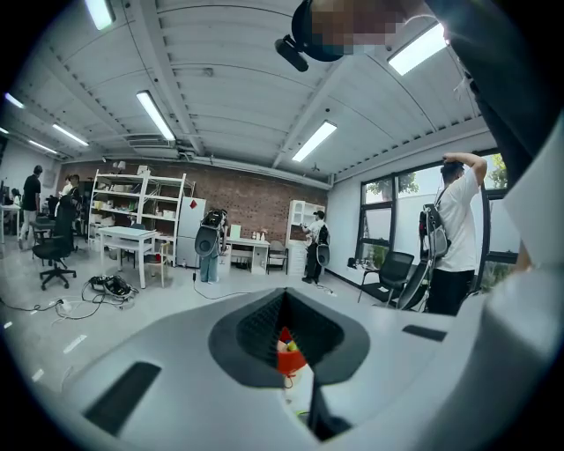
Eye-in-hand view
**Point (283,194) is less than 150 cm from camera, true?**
nope

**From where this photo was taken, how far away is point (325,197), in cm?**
398.6 cm

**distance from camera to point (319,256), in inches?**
101.9 in

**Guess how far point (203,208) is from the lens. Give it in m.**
2.430 m

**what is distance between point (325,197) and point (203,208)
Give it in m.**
3.354 m

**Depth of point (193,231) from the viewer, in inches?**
93.2 in

